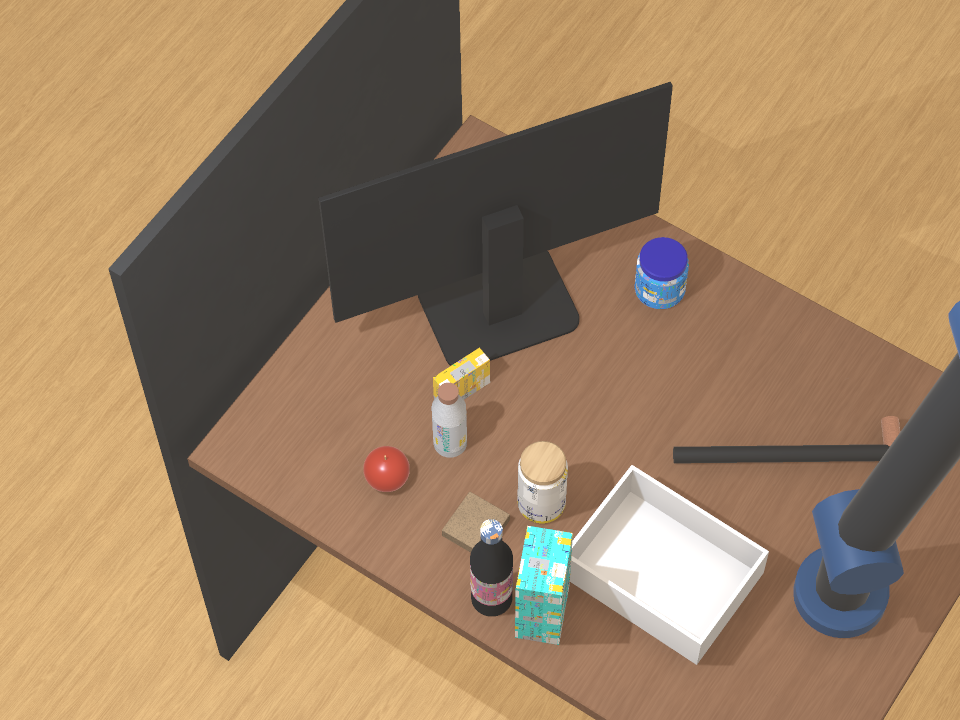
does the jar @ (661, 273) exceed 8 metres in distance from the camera no
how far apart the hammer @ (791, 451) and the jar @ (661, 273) approx. 0.33 metres
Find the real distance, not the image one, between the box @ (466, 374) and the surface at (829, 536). approx. 0.61 metres
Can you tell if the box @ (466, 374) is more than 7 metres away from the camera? no
